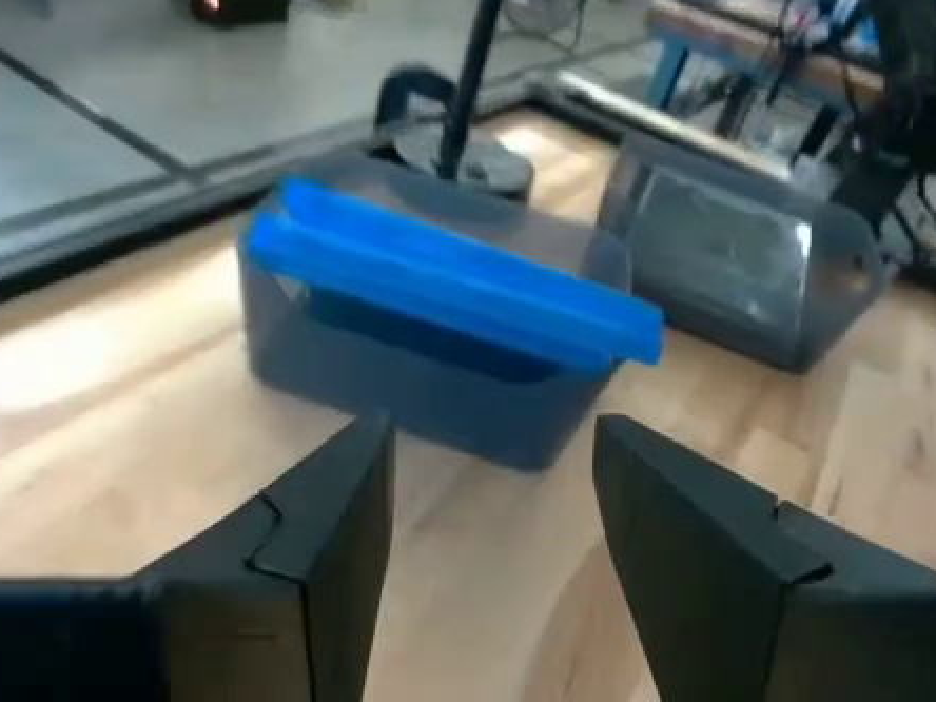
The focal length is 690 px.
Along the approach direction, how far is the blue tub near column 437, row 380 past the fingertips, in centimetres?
20.8
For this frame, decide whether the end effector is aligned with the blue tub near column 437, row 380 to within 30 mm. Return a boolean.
False
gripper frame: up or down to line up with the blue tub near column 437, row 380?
down
